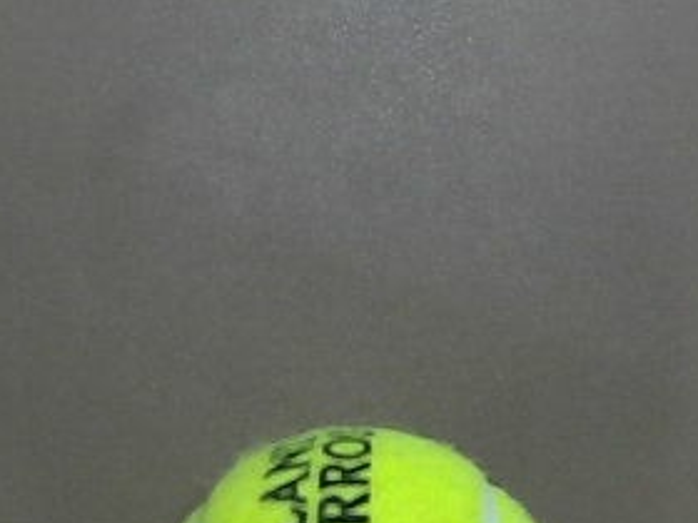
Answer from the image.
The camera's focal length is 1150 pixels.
how far is pixel column 435, row 41 from pixel column 113, row 344 in real life
(in inches) Roughly is fine.
That's roughly 4 in.
For this image, determine the depth of pixel column 105, row 339. (in inches) Roughly is fine.
It's about 9 in away.
Estimate the distance between the camera and pixel column 420, row 70. (in inches) Roughly is fine.
Depth: 10 in.
